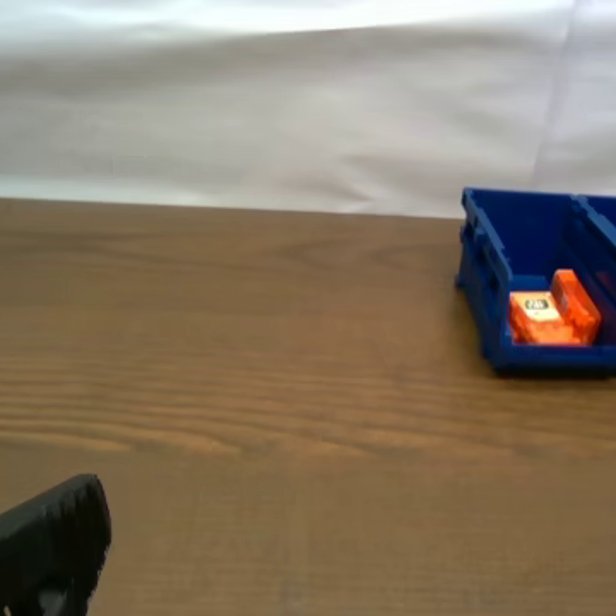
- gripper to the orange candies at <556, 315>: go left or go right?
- Right
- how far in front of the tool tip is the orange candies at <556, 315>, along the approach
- About 289 millimetres
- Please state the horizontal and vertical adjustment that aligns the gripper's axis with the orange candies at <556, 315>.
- Right 118 millimetres, down 106 millimetres
